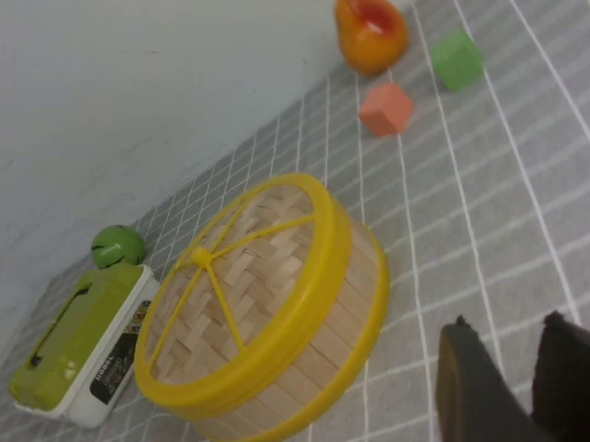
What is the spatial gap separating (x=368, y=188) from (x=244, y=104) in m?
0.333

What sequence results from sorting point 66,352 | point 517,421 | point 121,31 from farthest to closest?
point 121,31 > point 66,352 > point 517,421

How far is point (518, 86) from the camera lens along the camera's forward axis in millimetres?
421

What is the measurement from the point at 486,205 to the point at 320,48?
403mm

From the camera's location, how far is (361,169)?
51.6cm

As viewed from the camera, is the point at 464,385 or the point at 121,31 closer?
the point at 464,385

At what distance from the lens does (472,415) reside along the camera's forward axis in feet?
0.297

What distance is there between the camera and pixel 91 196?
87.5cm

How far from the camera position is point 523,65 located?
1.412ft

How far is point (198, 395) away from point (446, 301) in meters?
0.161

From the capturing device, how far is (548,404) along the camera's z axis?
0.113 metres

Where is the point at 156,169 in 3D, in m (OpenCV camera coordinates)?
(-0.211, -0.079, 0.842)

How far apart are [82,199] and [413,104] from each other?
58.2cm

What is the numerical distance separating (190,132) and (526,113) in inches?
20.14

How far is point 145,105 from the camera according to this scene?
2.524 ft

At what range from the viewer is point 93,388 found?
51.7 centimetres

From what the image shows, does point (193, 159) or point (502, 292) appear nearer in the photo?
point (502, 292)

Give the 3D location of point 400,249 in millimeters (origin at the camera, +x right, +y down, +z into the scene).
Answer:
(77, 21, 409)

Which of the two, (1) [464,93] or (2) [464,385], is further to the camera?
(1) [464,93]

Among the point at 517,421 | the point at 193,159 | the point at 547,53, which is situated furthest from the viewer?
the point at 193,159

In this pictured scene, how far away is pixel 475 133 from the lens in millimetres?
425

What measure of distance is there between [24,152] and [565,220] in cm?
75.0

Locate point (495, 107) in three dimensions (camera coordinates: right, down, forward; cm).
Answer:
(15.0, -8.5, 42.7)
